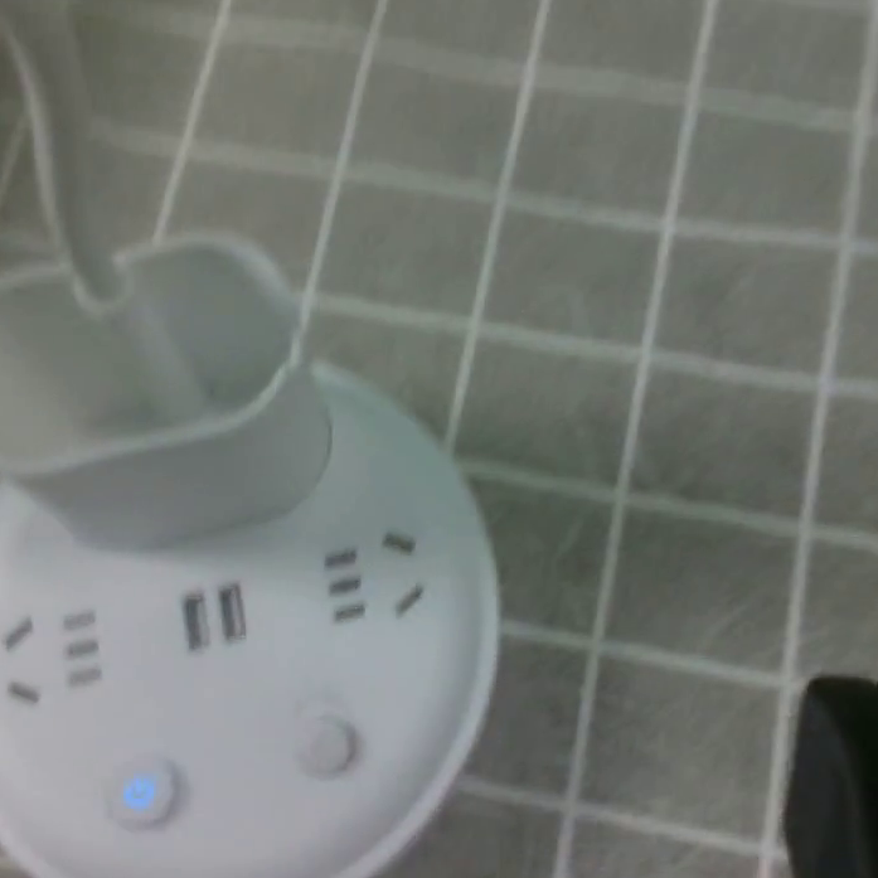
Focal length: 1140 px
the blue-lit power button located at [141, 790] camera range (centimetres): 26.0
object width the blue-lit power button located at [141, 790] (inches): 0.6
